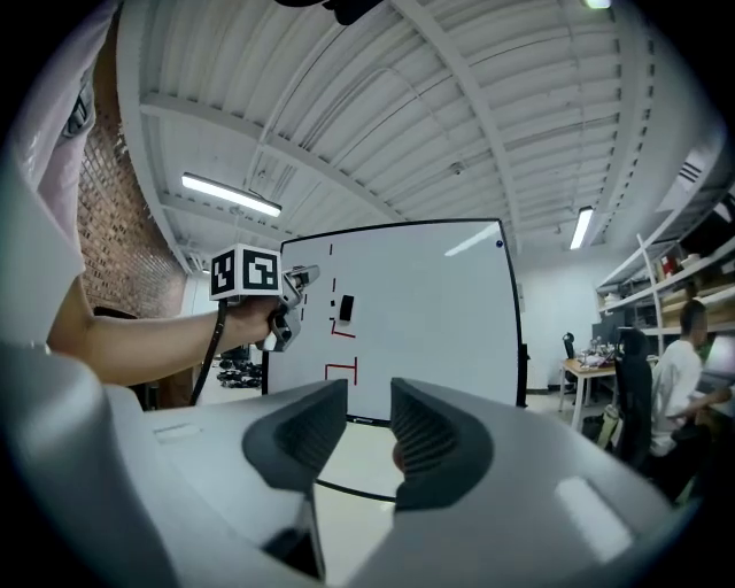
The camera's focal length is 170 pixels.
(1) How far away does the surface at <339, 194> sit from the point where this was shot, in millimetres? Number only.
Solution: 2158
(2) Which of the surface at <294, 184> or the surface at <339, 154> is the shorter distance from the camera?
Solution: surface at <339, 154>
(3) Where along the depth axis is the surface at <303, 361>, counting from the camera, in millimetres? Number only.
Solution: 777
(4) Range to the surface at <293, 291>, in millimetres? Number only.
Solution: 257
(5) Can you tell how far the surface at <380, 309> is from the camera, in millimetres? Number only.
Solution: 736
